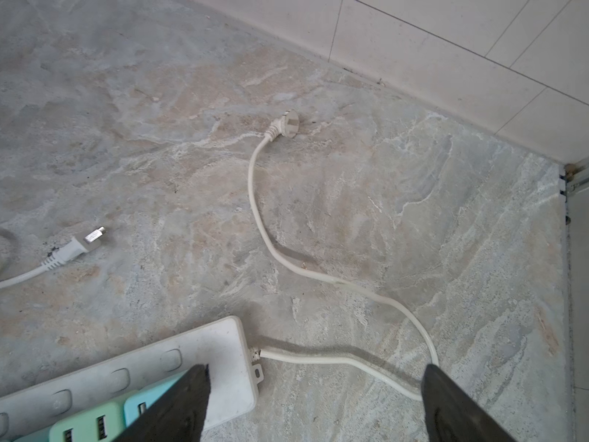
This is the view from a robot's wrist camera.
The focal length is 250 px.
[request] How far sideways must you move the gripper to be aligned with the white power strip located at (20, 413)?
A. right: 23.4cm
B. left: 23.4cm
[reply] B
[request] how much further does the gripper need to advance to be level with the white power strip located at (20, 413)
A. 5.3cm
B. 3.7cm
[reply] A
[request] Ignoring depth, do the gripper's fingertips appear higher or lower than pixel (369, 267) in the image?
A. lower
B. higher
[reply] A
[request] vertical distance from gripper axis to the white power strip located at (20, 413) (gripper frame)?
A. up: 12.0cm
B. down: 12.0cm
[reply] B
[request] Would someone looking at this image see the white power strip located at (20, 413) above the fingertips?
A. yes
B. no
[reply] B
